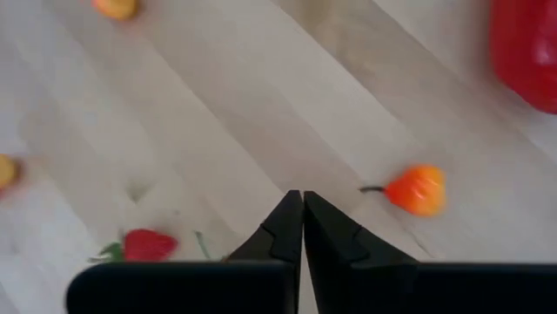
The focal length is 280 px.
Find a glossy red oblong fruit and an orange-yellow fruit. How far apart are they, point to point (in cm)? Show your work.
Glossy red oblong fruit: at (523, 40), depth: about 15.1 cm
Orange-yellow fruit: at (414, 192), depth: about 16.8 cm
Difference in the image plane: about 9.8 cm
Depth difference = 16.8 - 15.1 = 1.7 cm
Total distance = sqrt(difference in the image plane^2 + depth difference^2) = sqrt(9.8^2 + 1.7^2) = 9.9 cm
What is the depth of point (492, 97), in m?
0.184
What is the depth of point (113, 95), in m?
0.233
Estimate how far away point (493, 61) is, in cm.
17.4
